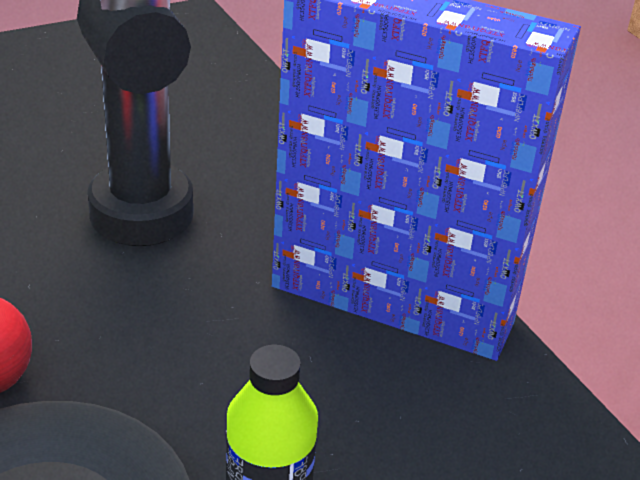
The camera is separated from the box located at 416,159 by 811 mm.
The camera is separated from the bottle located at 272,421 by 659 mm.
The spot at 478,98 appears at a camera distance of 762 mm.
